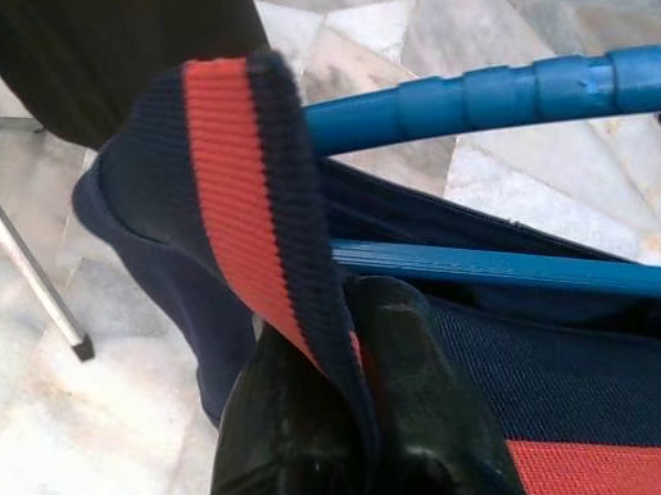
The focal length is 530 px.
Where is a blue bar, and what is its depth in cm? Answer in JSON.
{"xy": [653, 78], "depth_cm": 9.9}
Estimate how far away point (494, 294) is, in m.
0.111
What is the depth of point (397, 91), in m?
0.101
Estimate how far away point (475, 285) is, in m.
0.106
